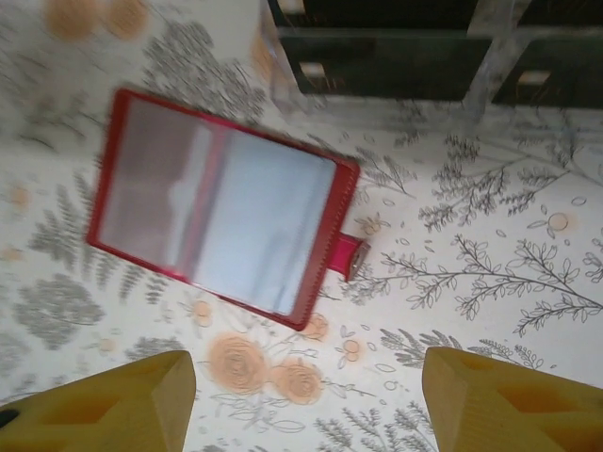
1. How far is the credit cards at [377, 64] from the end effector fingertips in centimetres?
Something like 13.5 cm.
